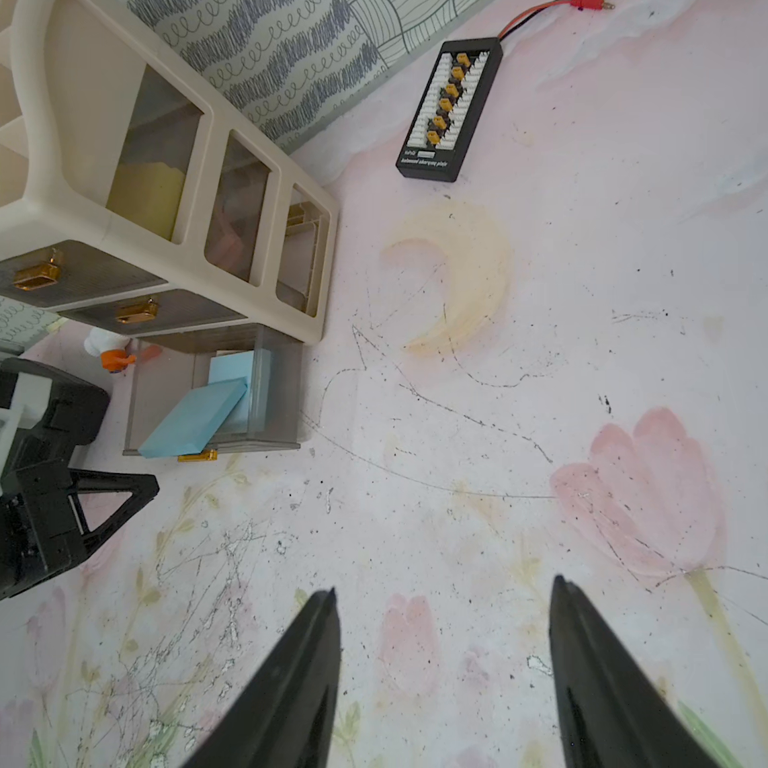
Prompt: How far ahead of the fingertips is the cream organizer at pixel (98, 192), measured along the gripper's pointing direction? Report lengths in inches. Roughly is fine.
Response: 9

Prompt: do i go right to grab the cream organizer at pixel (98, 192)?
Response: No

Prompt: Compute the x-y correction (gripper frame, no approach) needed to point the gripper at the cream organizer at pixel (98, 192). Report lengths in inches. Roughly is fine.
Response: left: 9 and up: 2

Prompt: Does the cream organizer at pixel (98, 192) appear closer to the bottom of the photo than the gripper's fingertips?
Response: No

